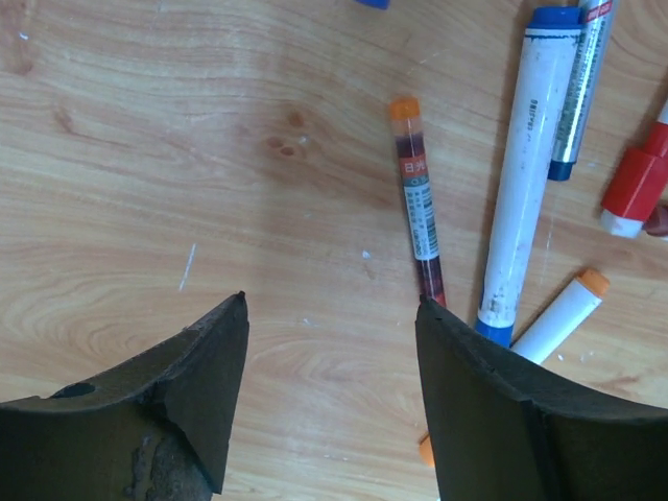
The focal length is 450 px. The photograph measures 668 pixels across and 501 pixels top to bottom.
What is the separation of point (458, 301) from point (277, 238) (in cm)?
8.1

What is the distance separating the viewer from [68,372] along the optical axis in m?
0.203

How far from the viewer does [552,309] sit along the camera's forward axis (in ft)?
0.616

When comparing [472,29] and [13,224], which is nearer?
[472,29]

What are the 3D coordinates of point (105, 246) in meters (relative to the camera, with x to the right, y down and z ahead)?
(-0.089, -0.001, 0.175)

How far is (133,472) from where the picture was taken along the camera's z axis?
0.214 ft

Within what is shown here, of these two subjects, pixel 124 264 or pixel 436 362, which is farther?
pixel 124 264

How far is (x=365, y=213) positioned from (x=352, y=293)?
3.6 cm

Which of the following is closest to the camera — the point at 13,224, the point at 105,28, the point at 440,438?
the point at 440,438

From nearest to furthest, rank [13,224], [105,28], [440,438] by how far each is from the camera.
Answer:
[440,438]
[105,28]
[13,224]

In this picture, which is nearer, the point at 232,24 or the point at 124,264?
the point at 232,24

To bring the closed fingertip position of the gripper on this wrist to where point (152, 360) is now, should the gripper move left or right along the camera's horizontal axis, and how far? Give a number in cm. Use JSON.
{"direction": "left", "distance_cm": 3.6}

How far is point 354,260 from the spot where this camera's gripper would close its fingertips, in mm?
36

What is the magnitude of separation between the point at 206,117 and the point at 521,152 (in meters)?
0.106

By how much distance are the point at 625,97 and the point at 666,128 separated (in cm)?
1.7

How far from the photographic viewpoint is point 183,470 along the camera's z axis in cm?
8.7

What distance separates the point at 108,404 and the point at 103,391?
10 mm

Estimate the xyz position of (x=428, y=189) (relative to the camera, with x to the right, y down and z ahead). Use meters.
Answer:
(0.033, -0.021, 0.159)

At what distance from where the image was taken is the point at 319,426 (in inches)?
8.79

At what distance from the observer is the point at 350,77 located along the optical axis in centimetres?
14.9

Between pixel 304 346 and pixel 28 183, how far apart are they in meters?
0.124

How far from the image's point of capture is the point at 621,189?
6.32 inches

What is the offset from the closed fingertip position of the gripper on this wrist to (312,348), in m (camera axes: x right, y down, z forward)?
(-0.009, 0.025, 0.051)

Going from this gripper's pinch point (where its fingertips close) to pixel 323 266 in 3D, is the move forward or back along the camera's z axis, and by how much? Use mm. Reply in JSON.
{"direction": "forward", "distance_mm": 32}

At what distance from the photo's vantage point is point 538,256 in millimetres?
182

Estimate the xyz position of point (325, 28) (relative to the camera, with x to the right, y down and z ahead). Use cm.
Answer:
(-0.3, -7.0, 14.2)

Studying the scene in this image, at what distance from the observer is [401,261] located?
18.1cm
